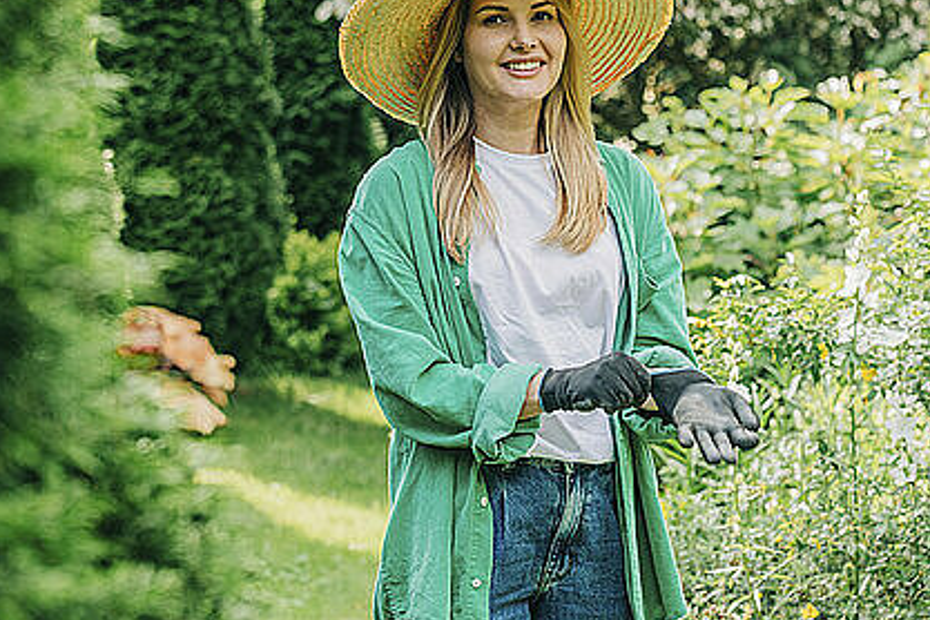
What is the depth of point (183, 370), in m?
3.45
